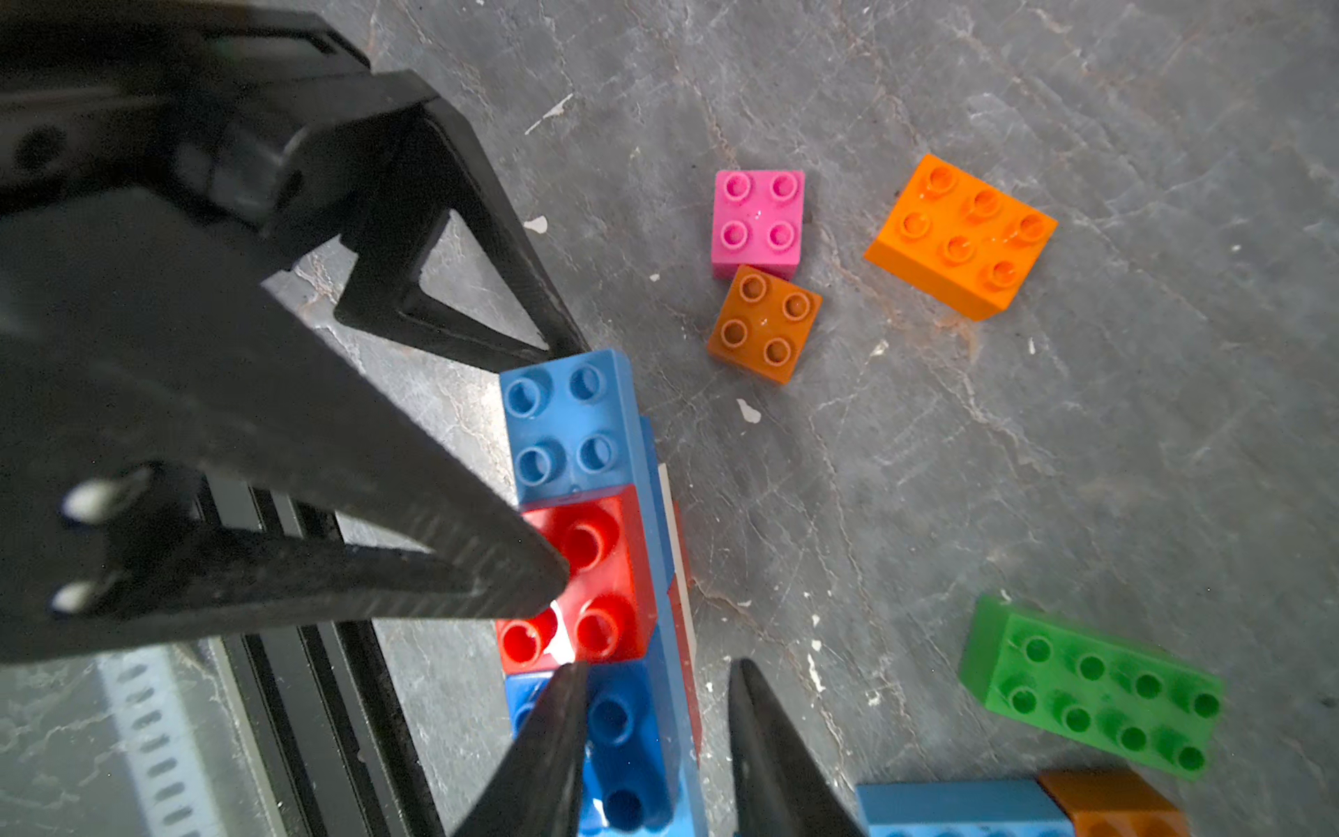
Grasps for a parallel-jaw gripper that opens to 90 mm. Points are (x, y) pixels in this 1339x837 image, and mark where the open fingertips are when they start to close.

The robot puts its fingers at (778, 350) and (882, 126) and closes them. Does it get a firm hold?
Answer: No

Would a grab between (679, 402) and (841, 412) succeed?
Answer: No

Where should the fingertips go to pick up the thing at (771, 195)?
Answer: [[684, 286], [846, 288]]

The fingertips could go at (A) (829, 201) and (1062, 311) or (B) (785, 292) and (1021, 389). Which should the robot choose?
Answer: A

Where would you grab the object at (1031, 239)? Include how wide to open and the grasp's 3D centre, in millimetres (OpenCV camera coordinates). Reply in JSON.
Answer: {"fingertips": [[905, 315], [988, 176]], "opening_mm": 54, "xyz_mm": [107, -58, 172]}

